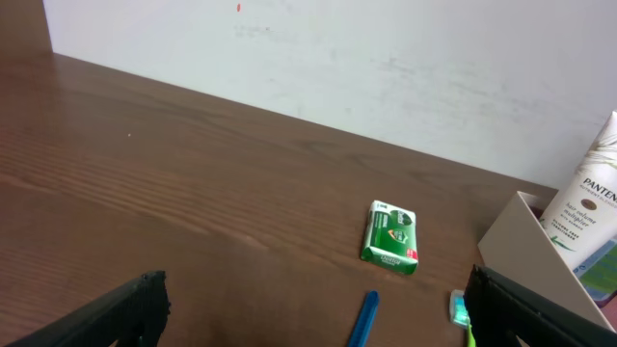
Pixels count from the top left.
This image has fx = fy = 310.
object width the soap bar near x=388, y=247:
0.055 meters
